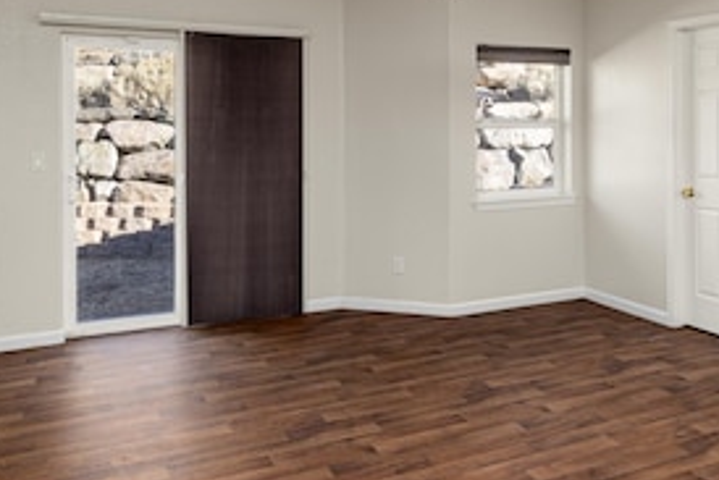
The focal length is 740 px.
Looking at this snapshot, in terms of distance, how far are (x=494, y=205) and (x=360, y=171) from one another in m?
1.03

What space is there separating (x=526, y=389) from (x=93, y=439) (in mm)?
2059

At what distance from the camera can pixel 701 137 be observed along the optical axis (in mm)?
4685

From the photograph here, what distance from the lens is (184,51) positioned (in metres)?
5.03

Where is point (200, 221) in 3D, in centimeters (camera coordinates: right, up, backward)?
(-105, 16, -523)

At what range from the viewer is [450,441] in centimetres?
333

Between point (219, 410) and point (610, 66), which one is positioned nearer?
point (219, 410)

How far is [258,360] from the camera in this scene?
179 inches

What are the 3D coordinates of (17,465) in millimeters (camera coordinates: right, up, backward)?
(-1353, -879, -3319)

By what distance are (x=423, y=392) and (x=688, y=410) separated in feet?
4.32

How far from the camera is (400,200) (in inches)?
213

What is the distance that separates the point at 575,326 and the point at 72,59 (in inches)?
148

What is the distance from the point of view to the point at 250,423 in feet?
11.9

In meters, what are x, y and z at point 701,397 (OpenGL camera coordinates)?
(1.76, -0.79, -3.69)

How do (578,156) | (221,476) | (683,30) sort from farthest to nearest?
(578,156)
(683,30)
(221,476)

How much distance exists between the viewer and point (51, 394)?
413cm

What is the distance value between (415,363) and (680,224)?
2078 millimetres

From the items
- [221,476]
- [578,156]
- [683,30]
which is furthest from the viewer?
[578,156]

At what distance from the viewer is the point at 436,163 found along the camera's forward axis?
5.24 metres

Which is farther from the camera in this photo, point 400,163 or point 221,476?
point 400,163

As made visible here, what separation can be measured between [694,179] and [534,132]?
1.29 metres

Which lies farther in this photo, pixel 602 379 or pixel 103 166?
pixel 103 166

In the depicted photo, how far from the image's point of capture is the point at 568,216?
564cm
